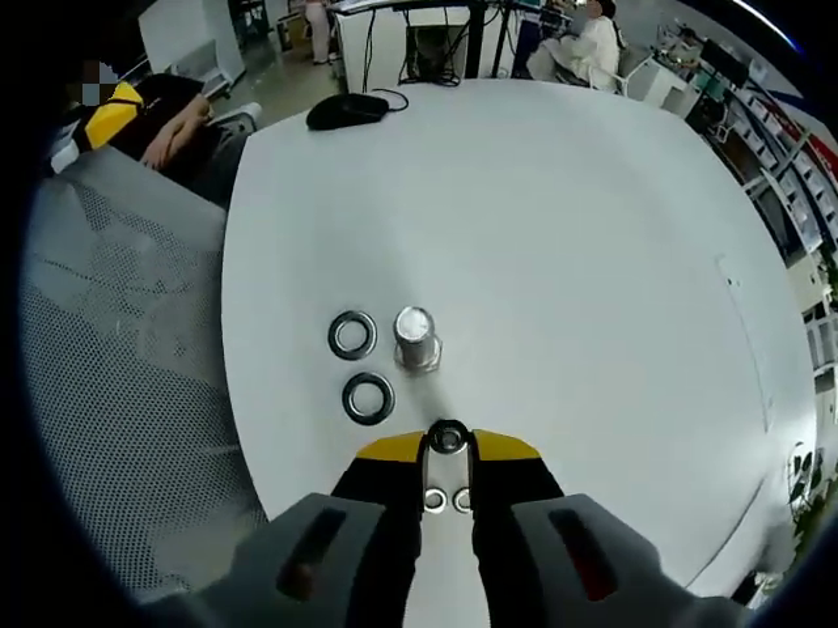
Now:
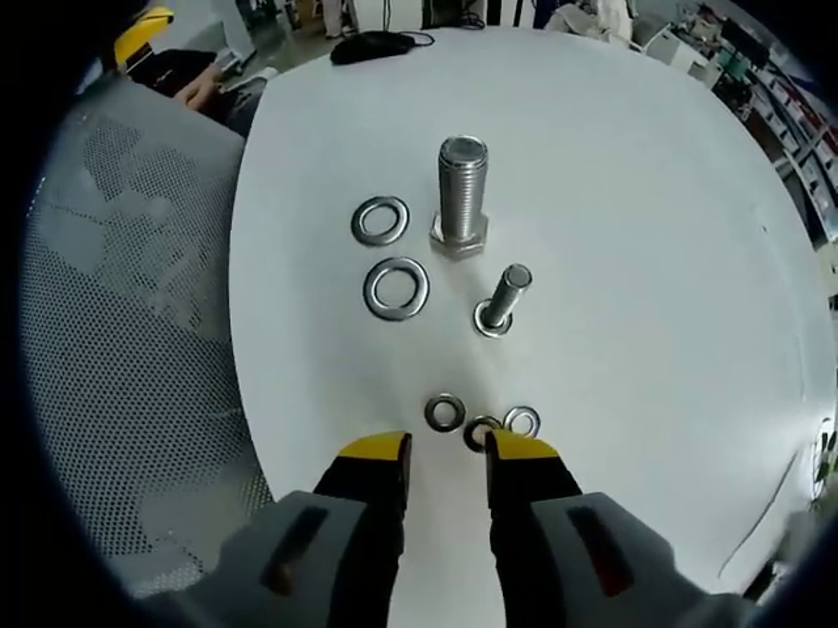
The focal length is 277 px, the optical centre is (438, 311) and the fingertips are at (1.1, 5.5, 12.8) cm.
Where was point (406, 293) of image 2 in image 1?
[377, 403]
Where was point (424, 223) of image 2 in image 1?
[389, 340]
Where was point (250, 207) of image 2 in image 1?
[237, 298]
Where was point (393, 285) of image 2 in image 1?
[366, 396]
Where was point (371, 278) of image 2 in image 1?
[348, 389]
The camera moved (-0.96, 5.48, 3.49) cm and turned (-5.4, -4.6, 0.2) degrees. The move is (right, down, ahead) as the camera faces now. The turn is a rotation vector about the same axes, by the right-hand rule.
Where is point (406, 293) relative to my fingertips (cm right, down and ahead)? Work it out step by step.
Same point in image 1: (377, 403)
Lens distortion: too large to triangulate
Depth by eye ≈ 14.7 cm
Right of the camera = (x - centre x) * depth / focal length = (406 - 438) * 14.7 / 277 = -1.7 cm
Down from the camera = (y - centre y) * depth / focal length = (293 - 311) * 14.7 / 277 = -1.0 cm
From the fingertips = (right, down, depth) - fingertips = (-1.7, -1.0, 14.7) - (1.1, 5.5, 12.8) = (-2.8, -6.5, 1.9) cm
Would the fingertips close on that exact spot? no
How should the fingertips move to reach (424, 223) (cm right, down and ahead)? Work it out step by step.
Same point in image 1: (389, 340)
Lens distortion: small
Without the rotation = (389, 340) rotated by (5.4, 4.6, -0.2) degrees = (412, 314)
Disparity in y = 314 - 223 = 91 px
Pixels from centre = 314 - 311 = 3 px
Depth = (focal length * move down - pixels from centre * move ahead) / disparity = (277 * 5.48 - 3 * 3.49) / 91 = (1517.96 - 10.47) / 91 = 1507.49 / 91 = 16.6 cm
Right of the camera ≈ -0.9 cm
Down from the camera ≈ -5.5 cm
From the fingertips = (right, down, depth) - fingertips = (-0.9, -5.5, 16.6) - (1.1, 5.5, 12.8) = (-2.0, -11.0, 3.8) cm
Would the fingertips close on that exact spot? no
